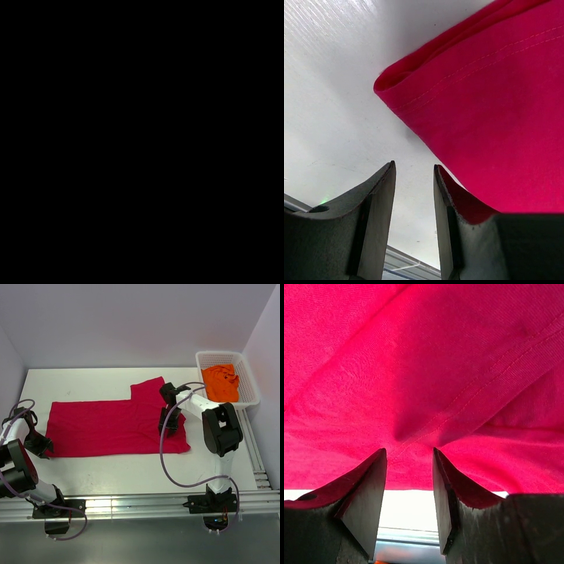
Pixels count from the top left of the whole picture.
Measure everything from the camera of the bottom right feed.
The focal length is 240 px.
my fingertips and the red cloth @ (399, 355), less than 20 centimetres apart?
Yes

